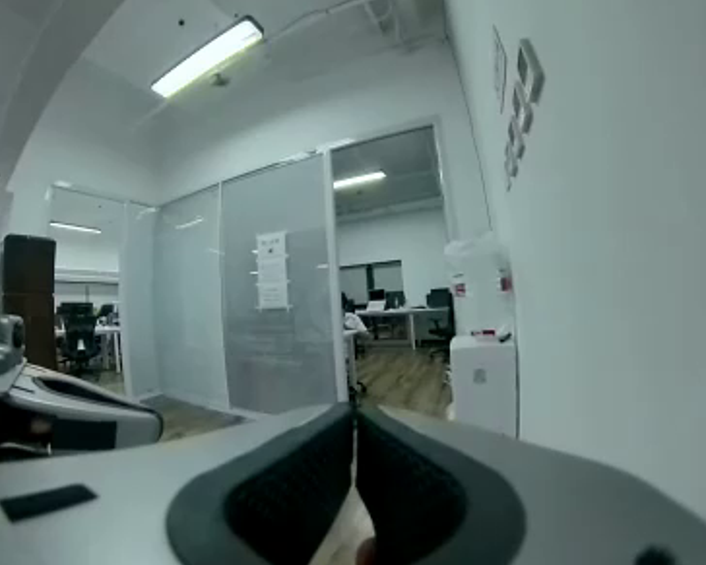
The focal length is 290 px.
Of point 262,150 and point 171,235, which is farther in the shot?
point 171,235

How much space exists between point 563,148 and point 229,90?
3601 millimetres

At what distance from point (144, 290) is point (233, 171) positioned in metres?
1.86

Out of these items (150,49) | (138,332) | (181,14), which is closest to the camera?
(181,14)

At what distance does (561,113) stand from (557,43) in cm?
10.5

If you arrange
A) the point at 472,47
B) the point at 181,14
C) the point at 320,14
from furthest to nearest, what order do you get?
the point at 181,14 > the point at 320,14 > the point at 472,47

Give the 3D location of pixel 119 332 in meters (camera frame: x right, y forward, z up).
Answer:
(-3.965, 4.216, -0.900)

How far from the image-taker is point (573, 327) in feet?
1.50

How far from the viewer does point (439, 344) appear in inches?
204.16

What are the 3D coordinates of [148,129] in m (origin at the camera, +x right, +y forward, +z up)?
(-2.725, 3.137, 2.000)

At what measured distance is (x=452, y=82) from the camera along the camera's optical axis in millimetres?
1936

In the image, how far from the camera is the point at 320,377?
92.00 inches

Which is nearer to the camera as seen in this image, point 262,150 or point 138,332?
point 262,150

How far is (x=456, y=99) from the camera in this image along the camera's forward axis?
1.93 m

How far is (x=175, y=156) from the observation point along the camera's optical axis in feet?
10.54

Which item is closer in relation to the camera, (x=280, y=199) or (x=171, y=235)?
(x=280, y=199)

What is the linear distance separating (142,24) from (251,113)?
1480mm

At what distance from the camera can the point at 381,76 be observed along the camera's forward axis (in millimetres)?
2175

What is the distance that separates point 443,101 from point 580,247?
2096 millimetres

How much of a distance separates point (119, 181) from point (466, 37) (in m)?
3.79

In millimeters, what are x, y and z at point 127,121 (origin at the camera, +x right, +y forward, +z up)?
(-2850, 2842, 1984)

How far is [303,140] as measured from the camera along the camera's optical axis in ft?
8.05

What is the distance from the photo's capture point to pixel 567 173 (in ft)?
1.27
